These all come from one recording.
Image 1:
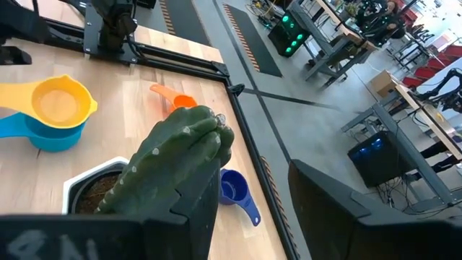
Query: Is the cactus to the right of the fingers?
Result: no
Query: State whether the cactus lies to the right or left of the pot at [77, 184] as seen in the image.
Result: right
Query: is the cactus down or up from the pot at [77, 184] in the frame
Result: up
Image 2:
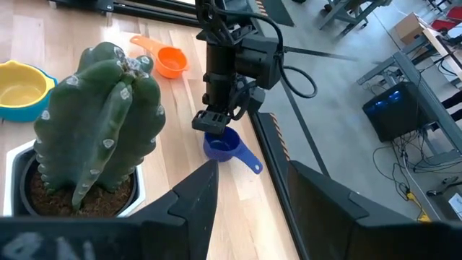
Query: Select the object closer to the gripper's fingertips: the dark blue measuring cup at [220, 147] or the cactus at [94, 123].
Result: the cactus
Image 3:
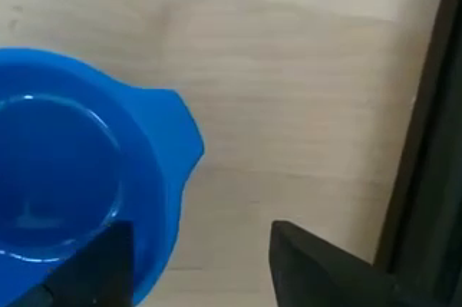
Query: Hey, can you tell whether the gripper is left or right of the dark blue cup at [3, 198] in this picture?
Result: right
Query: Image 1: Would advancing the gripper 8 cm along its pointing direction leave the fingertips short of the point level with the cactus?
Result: no
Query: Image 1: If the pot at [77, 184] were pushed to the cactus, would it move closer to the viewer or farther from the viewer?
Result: closer
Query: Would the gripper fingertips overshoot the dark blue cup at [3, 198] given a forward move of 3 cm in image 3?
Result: yes
